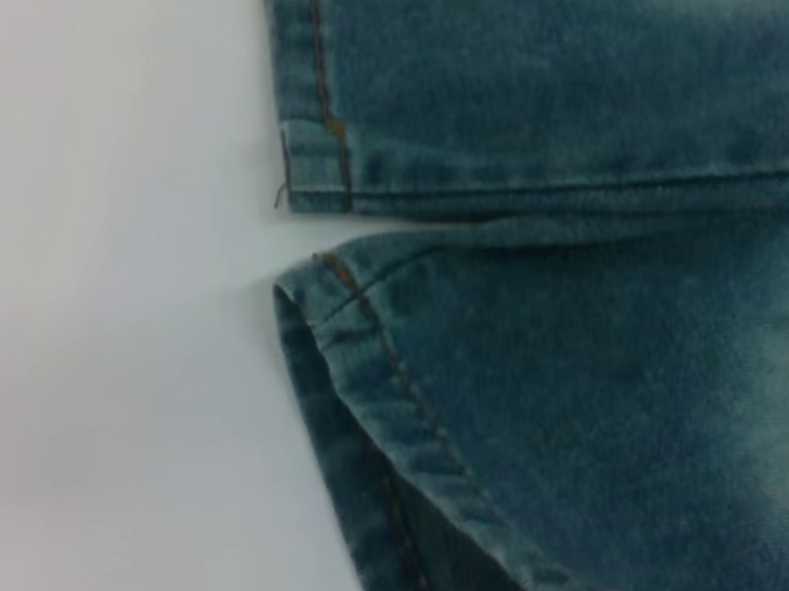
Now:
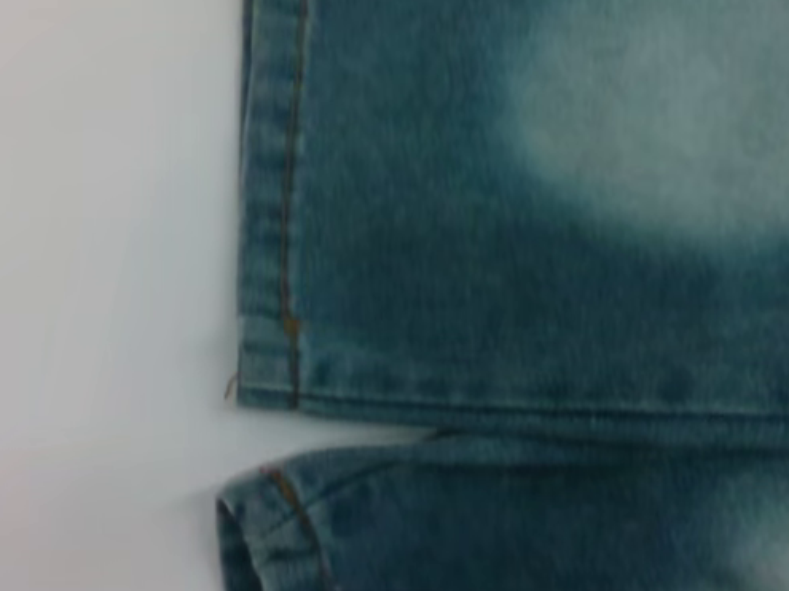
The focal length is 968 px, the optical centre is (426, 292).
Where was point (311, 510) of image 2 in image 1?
[370, 292]
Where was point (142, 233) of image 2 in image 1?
[192, 25]
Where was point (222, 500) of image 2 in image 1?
[279, 287]
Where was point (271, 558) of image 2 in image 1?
[335, 340]
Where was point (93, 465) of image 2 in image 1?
[154, 254]
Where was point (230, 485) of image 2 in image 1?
[286, 272]
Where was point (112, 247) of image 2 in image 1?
[162, 40]
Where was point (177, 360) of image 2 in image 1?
[232, 153]
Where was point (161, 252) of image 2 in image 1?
[212, 45]
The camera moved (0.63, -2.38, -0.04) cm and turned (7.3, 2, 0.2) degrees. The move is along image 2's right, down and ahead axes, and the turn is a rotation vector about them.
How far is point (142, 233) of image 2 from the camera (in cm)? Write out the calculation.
Match in image 1: (192, 25)
Lens distortion: small
With the camera's turn undone = (192, 25) rotated by (-7.3, -2, -0.2) degrees = (162, 153)
Disparity in y = 153 − 233 = -80 px
Pixels from centre = 153 − 292 = -139 px
Depth = (focal length × move down − pixels from centre × move ahead) ÷ disparity = (968 × (-2.38) − (-139) × (-0.04)) ÷ (-80) = (-2303.84 − 5.56) ÷ (-80) = -2309.4 ÷ (-80) = 28.9 cm
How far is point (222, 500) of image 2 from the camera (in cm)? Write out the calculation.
Match in image 1: (279, 287)
Lens distortion: small
With the camera's turn undone = (279, 287) rotated by (-7.3, -2, -0.2) degrees = (243, 412)
Disparity in y = 412 − 500 = -88 px
Pixels from centre = 412 − 292 = 120 px
Depth = (focal length × move down − pixels from centre × move ahead) ÷ disparity = (968 × (-2.38) − 120 × (-0.04)) ÷ (-88) = (-2303.84 − (-4.8)) ÷ (-88) = -2299.04 ÷ (-88) = 26.1 cm
